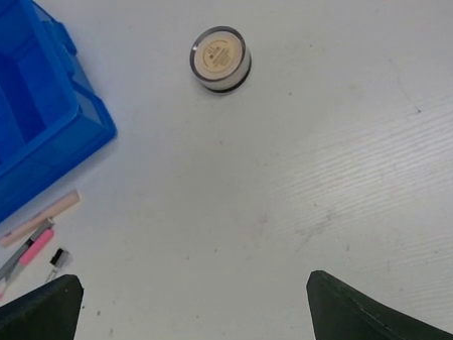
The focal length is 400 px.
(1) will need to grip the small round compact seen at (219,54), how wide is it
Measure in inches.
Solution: approximately 2.4 inches
